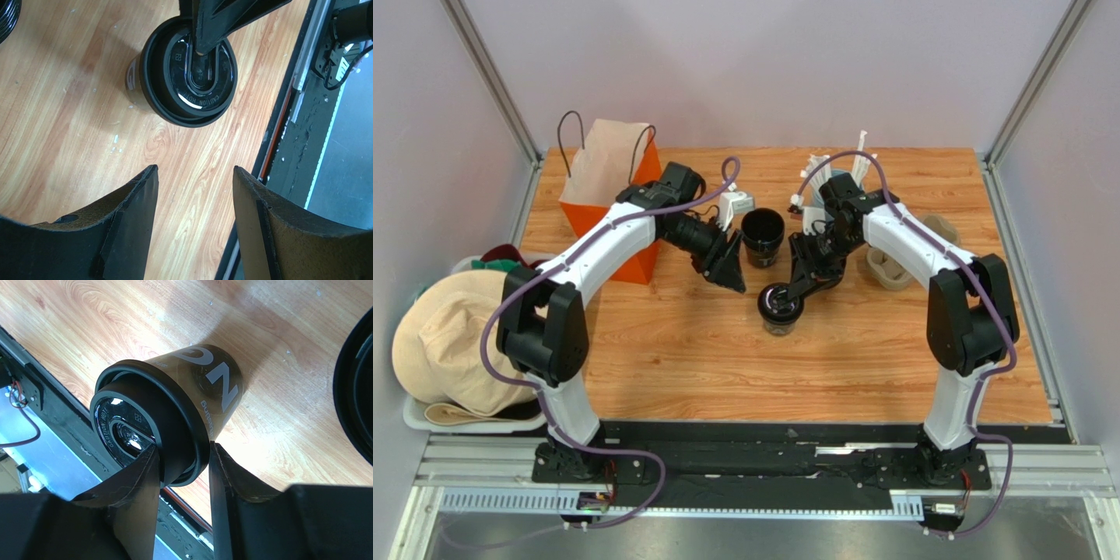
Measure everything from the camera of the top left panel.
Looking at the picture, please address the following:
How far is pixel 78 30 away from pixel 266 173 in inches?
12.92

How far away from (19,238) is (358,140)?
65.1 cm

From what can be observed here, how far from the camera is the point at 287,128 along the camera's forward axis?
41.5cm

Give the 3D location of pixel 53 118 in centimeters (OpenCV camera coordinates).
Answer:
(-12.5, -2.0, 24.2)

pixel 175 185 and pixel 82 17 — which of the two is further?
pixel 175 185

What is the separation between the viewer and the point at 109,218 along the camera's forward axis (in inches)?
2.93

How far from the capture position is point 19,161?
9.11 inches

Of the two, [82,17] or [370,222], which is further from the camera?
[370,222]

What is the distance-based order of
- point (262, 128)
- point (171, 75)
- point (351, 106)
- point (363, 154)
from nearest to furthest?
point (171, 75) → point (262, 128) → point (351, 106) → point (363, 154)

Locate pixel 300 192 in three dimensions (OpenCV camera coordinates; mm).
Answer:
(205, 94, 443)

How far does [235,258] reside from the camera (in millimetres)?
387

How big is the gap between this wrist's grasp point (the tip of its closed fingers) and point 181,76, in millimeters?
78

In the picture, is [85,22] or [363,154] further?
[363,154]

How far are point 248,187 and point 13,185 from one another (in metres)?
0.221

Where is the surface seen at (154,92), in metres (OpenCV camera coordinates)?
(-0.024, -0.035, 0.187)

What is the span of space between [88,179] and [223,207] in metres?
0.192

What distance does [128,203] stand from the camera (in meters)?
0.091

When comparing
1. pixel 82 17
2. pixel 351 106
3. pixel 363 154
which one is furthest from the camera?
pixel 363 154

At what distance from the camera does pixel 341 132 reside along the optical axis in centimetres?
50.2

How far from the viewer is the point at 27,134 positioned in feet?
0.761

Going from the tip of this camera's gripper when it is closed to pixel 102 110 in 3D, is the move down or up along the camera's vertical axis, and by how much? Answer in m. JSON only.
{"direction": "up", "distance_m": 0.050}

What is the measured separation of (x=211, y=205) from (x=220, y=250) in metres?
0.074

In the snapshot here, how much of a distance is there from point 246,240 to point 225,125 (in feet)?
0.826

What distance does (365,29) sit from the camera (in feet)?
1.308

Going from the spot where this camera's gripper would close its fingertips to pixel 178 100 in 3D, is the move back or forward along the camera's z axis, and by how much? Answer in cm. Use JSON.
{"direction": "forward", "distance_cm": 3.6}

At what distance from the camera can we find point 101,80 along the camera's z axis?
261 mm

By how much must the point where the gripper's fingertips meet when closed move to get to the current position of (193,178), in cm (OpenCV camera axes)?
(0.4, 3.0, 18.1)
